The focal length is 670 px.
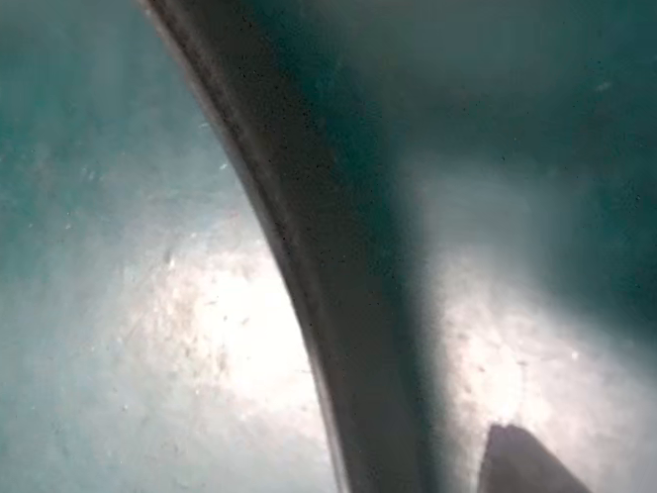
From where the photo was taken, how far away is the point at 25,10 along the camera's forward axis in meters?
0.151

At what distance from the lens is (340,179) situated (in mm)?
138

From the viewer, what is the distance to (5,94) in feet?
0.529

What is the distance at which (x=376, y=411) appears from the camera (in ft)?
0.443

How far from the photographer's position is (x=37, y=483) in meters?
0.198

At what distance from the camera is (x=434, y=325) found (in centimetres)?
14.2

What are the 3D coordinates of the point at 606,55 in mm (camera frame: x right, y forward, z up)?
(45, 117, 30)

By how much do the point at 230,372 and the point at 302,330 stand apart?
49mm

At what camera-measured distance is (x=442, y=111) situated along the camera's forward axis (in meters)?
0.128

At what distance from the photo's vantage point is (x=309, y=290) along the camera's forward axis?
11.9 cm

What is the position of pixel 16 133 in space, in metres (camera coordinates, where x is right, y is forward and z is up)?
(-0.083, 0.164, 0.027)

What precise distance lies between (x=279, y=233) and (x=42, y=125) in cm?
8.2

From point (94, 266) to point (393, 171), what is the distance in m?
0.081

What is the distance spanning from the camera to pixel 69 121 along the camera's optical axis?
157 millimetres

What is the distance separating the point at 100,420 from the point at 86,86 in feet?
0.275

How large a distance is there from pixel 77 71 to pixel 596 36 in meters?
0.111

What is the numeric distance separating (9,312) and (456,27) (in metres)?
0.140

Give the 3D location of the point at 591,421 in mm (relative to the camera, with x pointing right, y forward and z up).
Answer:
(45, 138, -27)
